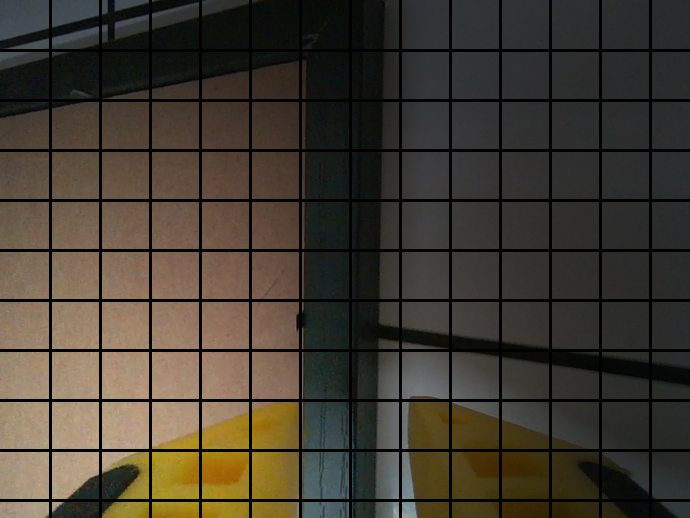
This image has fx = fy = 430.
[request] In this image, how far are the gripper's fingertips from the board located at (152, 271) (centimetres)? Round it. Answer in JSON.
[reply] {"value_cm": 9}
